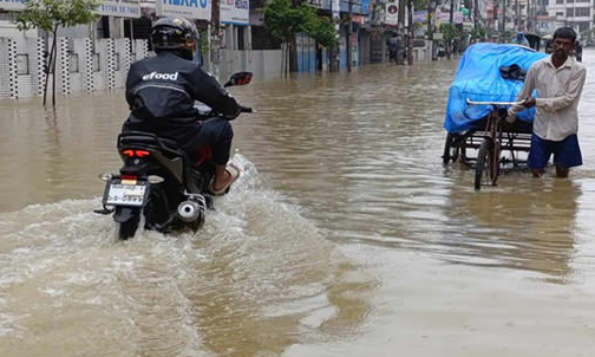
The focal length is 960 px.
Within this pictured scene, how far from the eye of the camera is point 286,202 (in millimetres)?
8321

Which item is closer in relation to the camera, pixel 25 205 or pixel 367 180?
pixel 25 205

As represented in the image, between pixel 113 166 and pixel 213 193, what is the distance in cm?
405

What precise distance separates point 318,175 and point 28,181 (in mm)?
2923

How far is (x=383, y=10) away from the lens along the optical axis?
62.4 m

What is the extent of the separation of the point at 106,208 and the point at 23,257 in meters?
0.58

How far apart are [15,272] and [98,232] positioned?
1.10 meters

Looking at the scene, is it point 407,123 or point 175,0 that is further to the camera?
point 175,0

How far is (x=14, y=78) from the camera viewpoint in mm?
24435

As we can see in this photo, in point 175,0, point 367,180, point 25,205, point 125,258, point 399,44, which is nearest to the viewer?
point 125,258

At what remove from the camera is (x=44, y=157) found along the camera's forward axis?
37.8 ft

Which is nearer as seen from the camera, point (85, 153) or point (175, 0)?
point (85, 153)

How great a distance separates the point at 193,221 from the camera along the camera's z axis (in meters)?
6.31

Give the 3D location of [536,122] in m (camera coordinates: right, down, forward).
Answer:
(2.28, -0.54, 9.11)

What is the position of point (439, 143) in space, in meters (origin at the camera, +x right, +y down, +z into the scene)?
(1.95, -0.48, 13.15)

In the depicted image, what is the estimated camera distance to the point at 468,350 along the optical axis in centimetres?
428

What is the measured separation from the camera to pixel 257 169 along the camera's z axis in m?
10.6

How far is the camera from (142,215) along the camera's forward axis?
610cm

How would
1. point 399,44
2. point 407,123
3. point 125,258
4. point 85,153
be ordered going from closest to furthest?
point 125,258 < point 85,153 < point 407,123 < point 399,44

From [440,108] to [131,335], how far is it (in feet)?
53.1

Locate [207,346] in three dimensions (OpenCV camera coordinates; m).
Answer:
(-0.41, 0.76, 4.35)

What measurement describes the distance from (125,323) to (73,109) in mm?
16226

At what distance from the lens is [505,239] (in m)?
6.73
